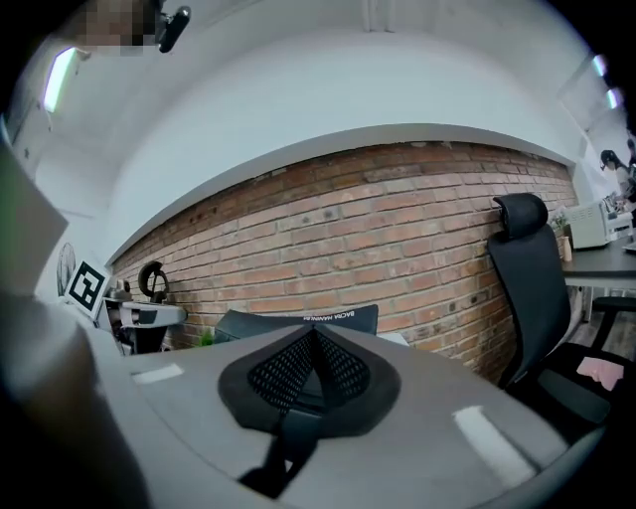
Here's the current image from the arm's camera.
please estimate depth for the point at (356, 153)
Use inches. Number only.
20.4
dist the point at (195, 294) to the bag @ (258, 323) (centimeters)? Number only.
64.8
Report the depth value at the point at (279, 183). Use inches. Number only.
22.6
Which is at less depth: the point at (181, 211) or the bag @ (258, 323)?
bag @ (258, 323)
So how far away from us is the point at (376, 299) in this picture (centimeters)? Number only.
46.6
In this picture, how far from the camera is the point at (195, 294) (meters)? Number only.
0.622
